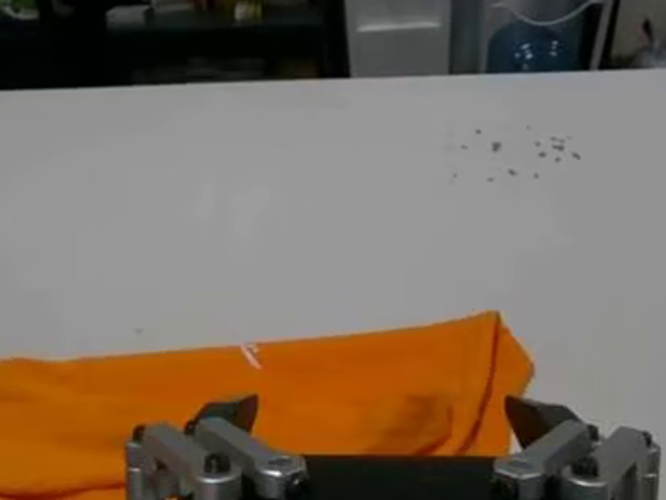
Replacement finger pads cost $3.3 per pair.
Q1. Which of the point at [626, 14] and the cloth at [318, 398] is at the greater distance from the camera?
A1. the point at [626, 14]

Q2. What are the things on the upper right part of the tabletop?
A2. Small dark specks or marks

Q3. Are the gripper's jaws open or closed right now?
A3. The jaws are open, spread wide apart.

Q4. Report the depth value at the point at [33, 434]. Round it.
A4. approximately 33cm

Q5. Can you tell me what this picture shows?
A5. A robot gripper with two metal fingers is held over a piece of orange fabric on a white table, with some dim furniture and other items in the background.

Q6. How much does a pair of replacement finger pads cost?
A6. A pair of replacement finger pads costs $3.3.

